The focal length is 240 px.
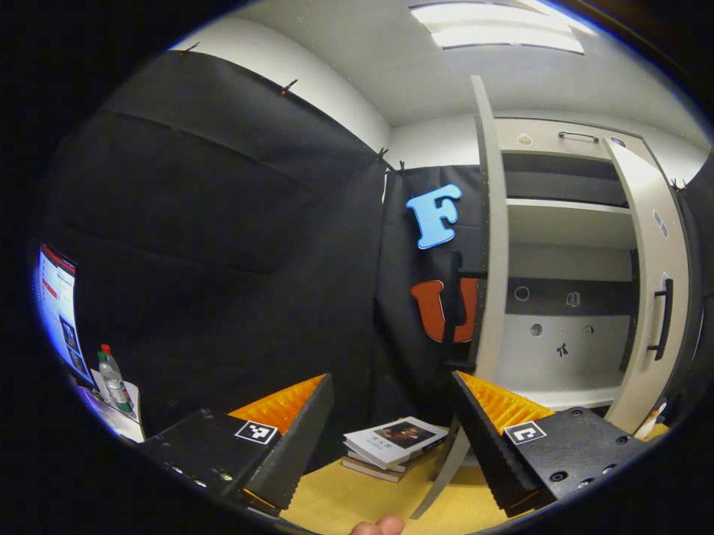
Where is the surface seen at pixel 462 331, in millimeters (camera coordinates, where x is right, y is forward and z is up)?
(433, 902, -304)

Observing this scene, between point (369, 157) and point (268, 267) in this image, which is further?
point (369, 157)

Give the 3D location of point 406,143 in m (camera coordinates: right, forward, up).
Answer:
(0.440, 2.103, 1.429)

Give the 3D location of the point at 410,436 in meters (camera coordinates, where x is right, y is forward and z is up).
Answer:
(0.115, 0.482, -0.516)

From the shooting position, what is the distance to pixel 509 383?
0.49 metres

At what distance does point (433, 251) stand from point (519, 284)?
0.59m

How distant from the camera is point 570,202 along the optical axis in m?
0.31

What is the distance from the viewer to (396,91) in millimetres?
1661

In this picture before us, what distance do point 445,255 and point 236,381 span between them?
103.3cm

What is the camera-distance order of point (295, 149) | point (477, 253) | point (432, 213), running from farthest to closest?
point (432, 213), point (477, 253), point (295, 149)

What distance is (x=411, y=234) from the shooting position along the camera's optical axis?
1.18m

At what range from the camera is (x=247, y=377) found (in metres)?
0.63

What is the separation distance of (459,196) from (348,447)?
4.140 feet

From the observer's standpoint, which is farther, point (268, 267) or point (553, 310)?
point (268, 267)

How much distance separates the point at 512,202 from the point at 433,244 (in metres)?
0.74

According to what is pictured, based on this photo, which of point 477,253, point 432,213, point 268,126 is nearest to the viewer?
point 268,126

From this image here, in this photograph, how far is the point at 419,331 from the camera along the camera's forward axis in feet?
3.43

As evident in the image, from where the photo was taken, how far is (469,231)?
1.03 meters

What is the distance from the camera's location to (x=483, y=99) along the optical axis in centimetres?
22.3

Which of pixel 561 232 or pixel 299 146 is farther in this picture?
pixel 299 146

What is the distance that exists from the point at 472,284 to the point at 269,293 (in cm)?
76.8

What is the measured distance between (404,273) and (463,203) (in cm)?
50.0

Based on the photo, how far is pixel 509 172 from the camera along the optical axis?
466mm
